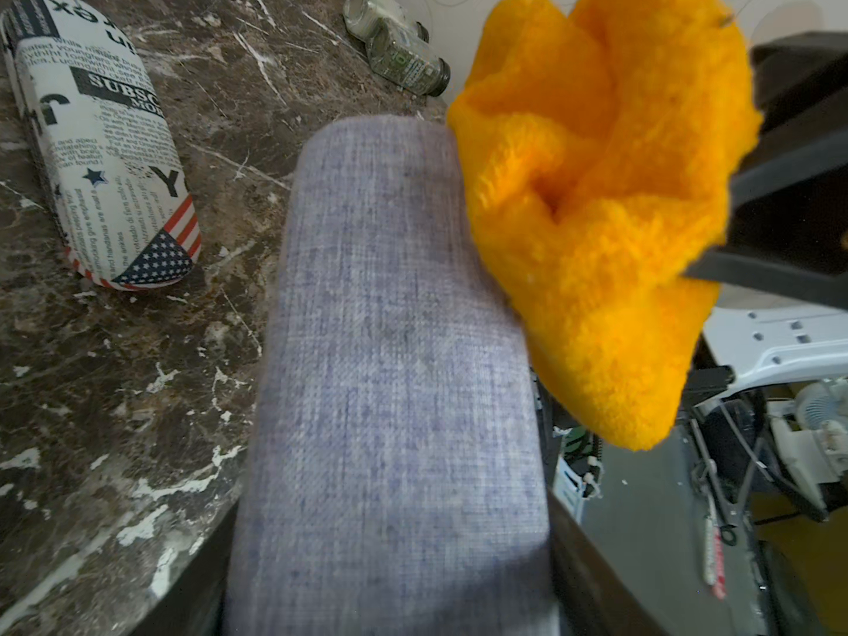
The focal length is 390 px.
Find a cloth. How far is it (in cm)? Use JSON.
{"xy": [392, 534], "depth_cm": 6.6}
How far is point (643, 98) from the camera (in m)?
0.077
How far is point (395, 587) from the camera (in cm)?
6.4
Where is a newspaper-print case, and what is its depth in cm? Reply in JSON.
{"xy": [99, 136], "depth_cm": 19.2}
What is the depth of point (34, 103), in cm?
18.6
